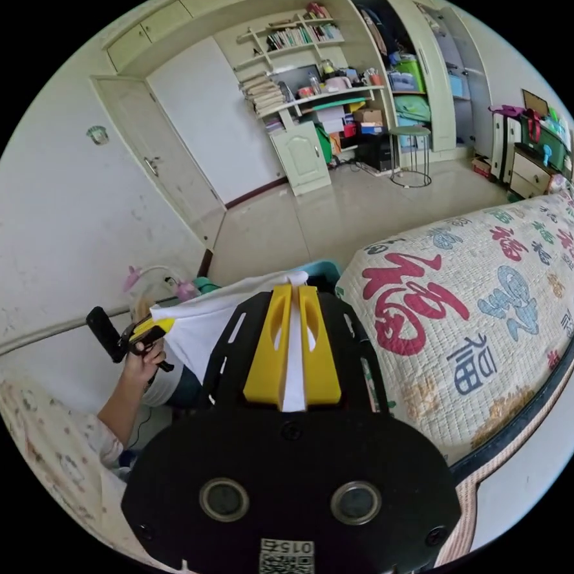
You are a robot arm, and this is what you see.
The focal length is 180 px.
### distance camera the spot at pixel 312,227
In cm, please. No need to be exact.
Roughly 138 centimeters from the viewpoint.

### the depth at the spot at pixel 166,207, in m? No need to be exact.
It's 1.16 meters away.

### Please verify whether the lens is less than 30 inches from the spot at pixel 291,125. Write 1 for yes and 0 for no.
0

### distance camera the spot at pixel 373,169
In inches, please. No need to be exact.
Approximately 63 inches.

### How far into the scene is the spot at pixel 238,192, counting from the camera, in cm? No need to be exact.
Roughly 216 centimeters from the viewpoint.

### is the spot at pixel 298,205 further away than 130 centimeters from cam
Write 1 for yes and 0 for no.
1

